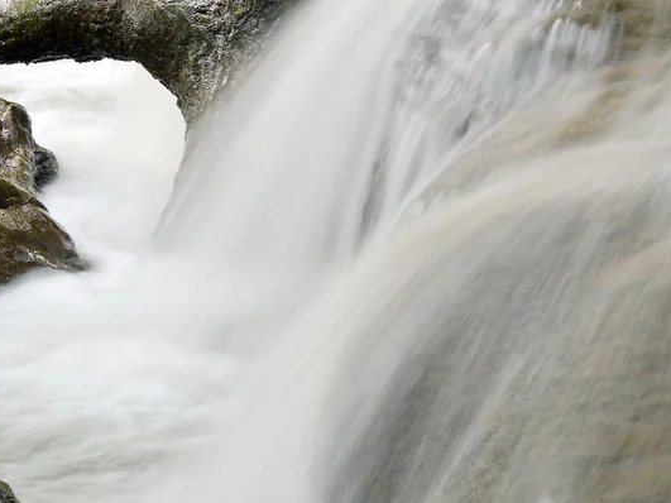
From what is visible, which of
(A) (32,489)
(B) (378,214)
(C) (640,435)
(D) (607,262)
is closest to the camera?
(C) (640,435)

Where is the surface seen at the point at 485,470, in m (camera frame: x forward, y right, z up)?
(2.33, 0.37, -0.54)

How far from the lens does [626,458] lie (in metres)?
2.13

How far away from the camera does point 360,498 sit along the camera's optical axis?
263 cm

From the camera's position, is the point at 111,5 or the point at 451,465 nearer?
the point at 451,465

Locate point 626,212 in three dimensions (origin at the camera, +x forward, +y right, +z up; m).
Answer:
(2.72, 0.84, 0.11)

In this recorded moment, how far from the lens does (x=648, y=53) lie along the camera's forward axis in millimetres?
3933

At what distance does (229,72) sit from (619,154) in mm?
3139

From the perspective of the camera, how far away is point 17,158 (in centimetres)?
635

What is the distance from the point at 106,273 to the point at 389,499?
3.31 meters

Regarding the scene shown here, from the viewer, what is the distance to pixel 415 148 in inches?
174

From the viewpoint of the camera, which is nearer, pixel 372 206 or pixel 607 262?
pixel 607 262

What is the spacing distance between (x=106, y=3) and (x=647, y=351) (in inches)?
192

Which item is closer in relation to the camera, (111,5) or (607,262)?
(607,262)

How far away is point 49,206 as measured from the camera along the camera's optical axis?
7038 millimetres

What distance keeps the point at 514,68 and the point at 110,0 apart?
3.09 m

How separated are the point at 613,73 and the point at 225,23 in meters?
2.75

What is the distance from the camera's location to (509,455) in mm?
2300

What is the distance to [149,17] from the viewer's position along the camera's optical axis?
603 centimetres

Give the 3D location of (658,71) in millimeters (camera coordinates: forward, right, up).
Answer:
(3816, 1312, 731)

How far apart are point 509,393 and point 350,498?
0.58m

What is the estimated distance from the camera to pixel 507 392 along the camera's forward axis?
2433 mm

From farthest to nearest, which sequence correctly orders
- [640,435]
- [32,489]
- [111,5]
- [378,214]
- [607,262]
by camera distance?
[111,5] > [378,214] > [32,489] > [607,262] > [640,435]
